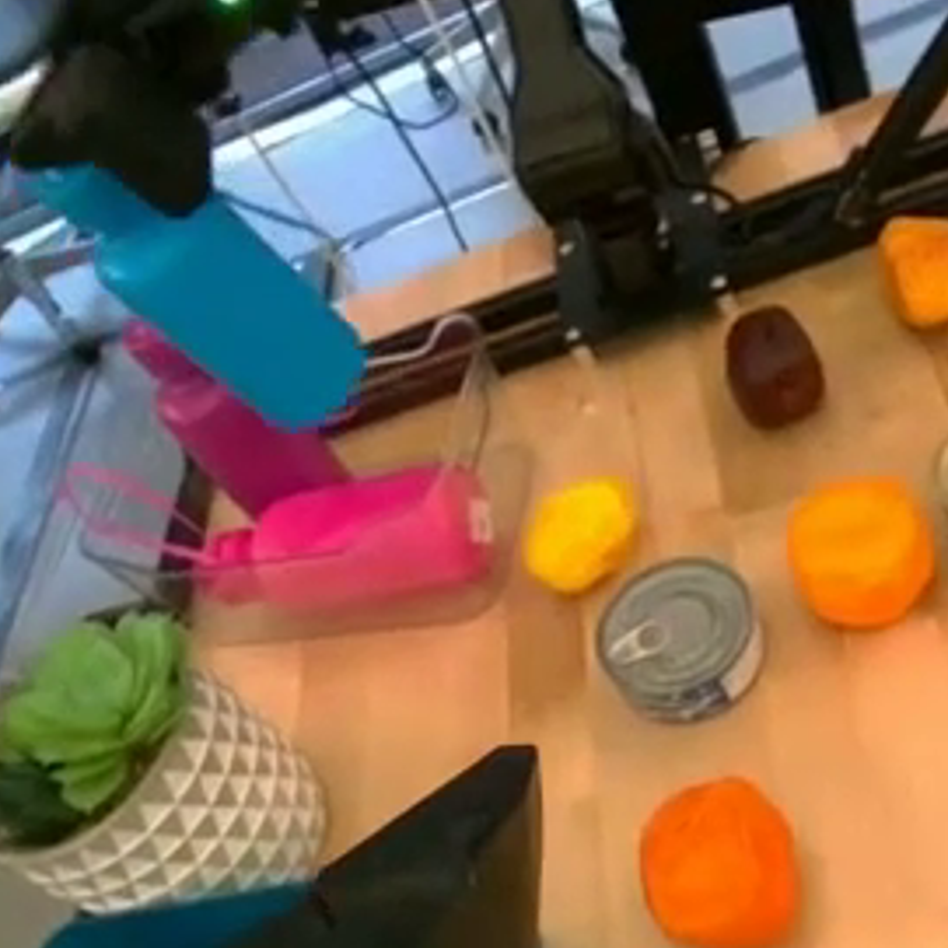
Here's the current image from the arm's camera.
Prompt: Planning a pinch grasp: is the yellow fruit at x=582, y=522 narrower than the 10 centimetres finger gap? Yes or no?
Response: Yes

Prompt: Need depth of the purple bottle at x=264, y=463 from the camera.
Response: 73.2 centimetres

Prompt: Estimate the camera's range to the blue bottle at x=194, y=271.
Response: 53.9 centimetres

